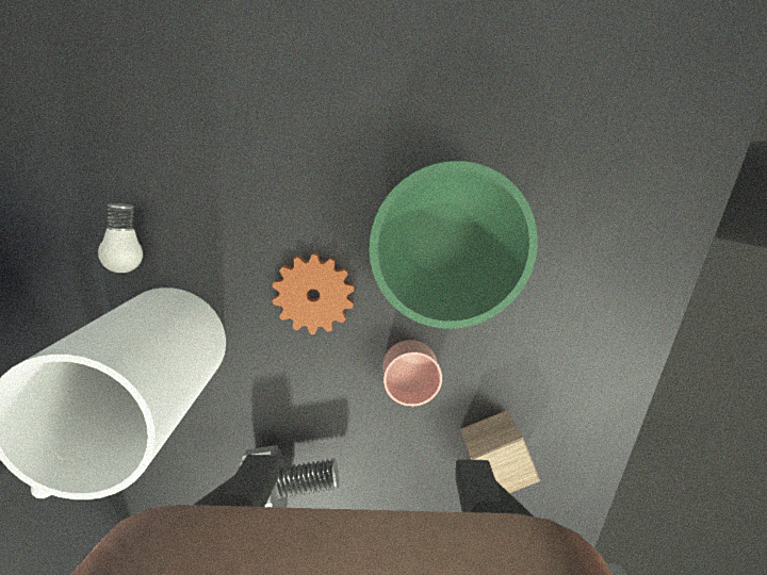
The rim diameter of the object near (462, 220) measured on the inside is 8.4 cm.
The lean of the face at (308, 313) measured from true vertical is 90°.
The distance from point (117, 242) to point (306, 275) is 10.9 cm.
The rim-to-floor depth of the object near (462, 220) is 3.7 cm.
